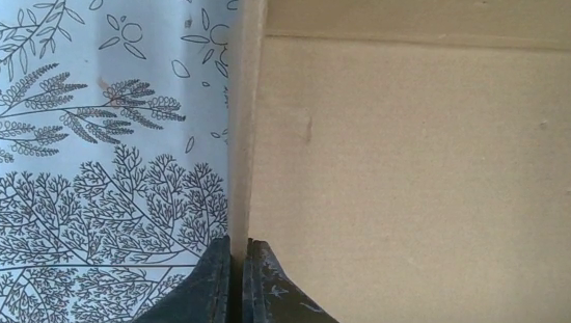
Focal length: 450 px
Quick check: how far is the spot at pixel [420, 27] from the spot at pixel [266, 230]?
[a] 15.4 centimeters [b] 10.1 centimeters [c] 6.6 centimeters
b

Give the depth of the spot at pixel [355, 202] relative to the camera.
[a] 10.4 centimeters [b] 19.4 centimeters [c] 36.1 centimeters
b

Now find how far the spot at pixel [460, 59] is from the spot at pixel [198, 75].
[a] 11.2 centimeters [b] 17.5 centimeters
a

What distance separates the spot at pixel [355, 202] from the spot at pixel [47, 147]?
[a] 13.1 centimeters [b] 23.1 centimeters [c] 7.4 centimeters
a

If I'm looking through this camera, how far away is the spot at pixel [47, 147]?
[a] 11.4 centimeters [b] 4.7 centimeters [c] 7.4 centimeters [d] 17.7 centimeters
d

